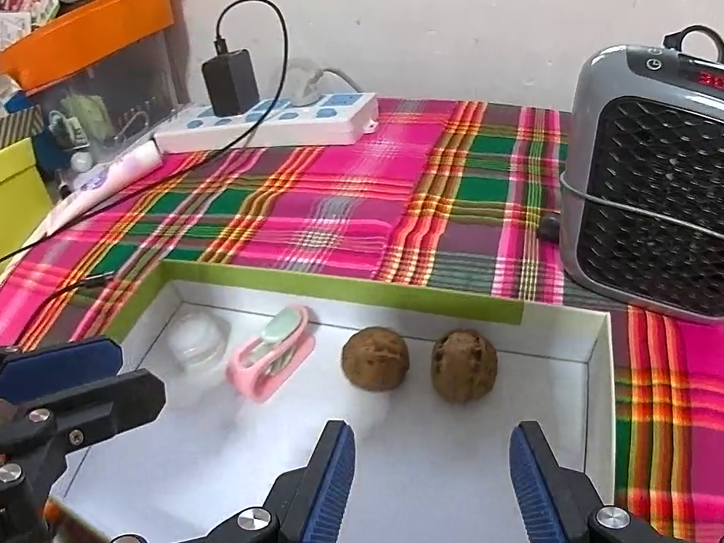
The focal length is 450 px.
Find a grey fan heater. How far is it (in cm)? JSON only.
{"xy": [683, 179], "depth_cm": 16.3}
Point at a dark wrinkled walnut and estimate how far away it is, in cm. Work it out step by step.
Location: (465, 362)
Endpoints: (464, 330), (464, 402)
Span in pixels = 402 - 330 = 72 px
Physical span ~ 3.0 cm
Depth = focal length * physical span / span in pixels = 450 * 3.0 / 72 = 18.8 cm
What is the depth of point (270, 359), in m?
0.192
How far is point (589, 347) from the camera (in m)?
0.194
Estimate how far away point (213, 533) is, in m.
0.070
